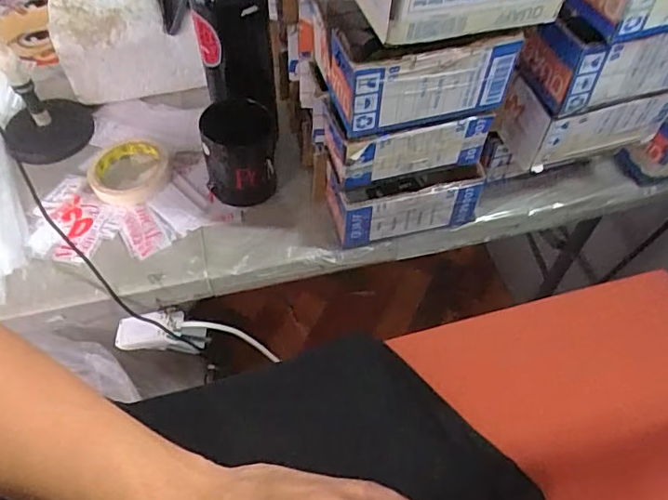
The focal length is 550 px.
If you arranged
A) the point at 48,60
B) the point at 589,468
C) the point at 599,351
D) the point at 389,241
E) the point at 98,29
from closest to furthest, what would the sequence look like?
1. the point at 589,468
2. the point at 599,351
3. the point at 389,241
4. the point at 98,29
5. the point at 48,60

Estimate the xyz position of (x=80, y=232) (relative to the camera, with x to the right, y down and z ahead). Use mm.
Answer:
(-294, -20, 642)

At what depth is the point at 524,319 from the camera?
1.373 feet

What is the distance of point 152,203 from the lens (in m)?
0.657

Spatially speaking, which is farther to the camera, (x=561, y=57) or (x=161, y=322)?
(x=161, y=322)

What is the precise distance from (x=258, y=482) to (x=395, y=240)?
360 mm

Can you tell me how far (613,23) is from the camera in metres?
0.436

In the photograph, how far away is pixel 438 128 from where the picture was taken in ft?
1.698

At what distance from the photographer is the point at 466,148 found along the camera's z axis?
558 millimetres

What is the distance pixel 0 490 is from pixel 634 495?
37.4 centimetres

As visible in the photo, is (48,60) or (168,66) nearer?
(168,66)

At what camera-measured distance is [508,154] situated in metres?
0.641

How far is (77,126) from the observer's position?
2.456 ft

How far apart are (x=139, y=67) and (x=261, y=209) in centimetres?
27.6

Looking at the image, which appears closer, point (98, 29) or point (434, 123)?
point (434, 123)

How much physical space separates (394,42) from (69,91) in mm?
549

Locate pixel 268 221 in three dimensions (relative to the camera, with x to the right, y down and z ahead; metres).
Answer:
(-0.077, -0.033, 0.647)

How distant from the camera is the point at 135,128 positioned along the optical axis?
749 mm

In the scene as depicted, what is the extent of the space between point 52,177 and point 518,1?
0.573m

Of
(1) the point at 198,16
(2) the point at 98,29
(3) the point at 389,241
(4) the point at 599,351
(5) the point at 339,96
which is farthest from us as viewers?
(2) the point at 98,29

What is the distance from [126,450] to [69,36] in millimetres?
585

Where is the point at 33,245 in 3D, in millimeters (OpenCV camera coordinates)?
(-340, -5, 628)

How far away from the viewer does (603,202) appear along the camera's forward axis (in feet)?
2.187
